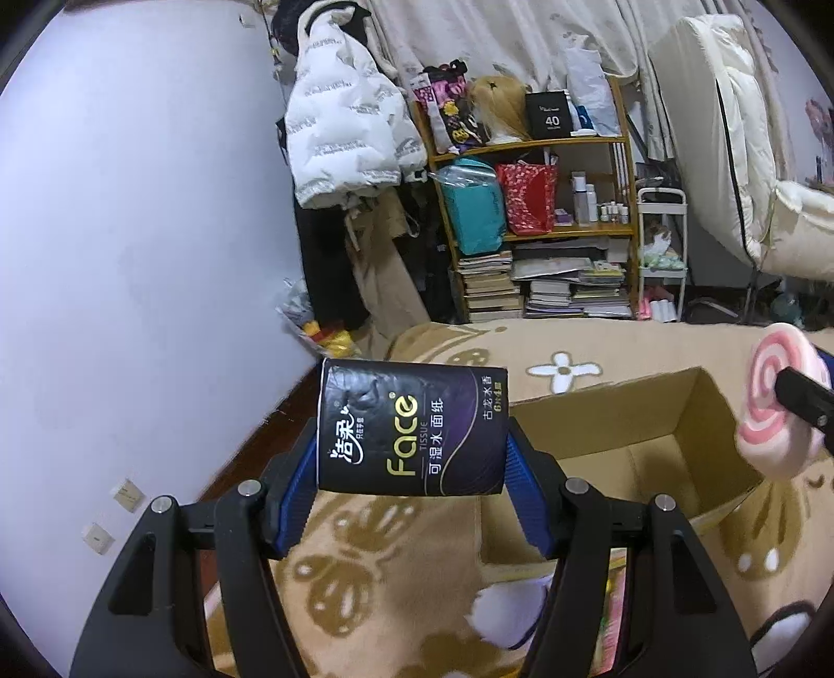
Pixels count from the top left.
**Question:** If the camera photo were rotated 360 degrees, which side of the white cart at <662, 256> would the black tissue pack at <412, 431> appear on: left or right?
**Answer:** left

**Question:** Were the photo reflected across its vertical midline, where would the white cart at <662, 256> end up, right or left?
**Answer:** left

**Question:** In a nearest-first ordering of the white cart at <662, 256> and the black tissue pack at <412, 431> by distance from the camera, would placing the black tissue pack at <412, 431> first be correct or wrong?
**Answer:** correct

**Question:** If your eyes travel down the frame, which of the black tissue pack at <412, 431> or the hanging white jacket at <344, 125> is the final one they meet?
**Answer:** the black tissue pack

